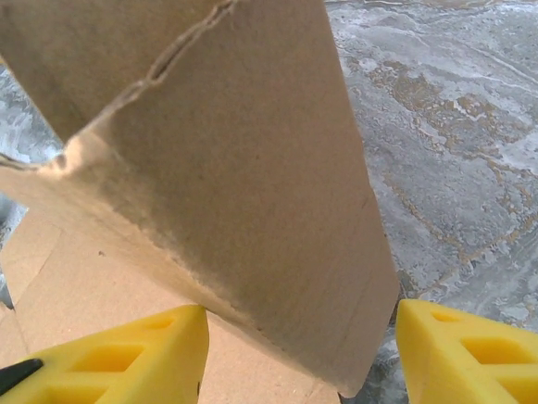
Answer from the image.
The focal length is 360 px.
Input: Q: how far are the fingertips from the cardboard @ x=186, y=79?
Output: 7 centimeters
